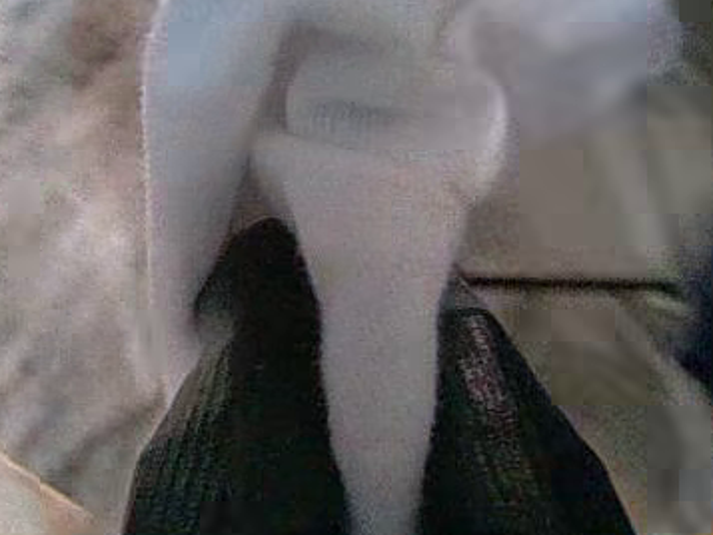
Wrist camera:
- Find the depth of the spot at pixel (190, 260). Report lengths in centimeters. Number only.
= 8.3
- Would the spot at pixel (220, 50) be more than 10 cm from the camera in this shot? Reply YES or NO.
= NO
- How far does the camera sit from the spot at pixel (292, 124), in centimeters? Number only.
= 7.8
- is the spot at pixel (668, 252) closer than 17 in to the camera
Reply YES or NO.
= NO
